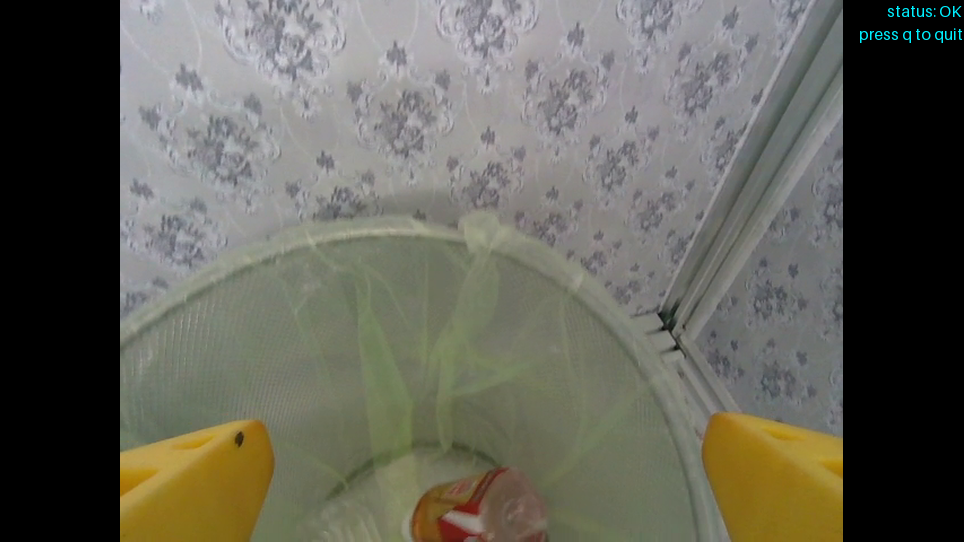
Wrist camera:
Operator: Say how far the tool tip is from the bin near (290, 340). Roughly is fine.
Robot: 21 centimeters
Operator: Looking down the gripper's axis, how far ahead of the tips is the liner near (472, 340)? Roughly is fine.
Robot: 17 centimeters
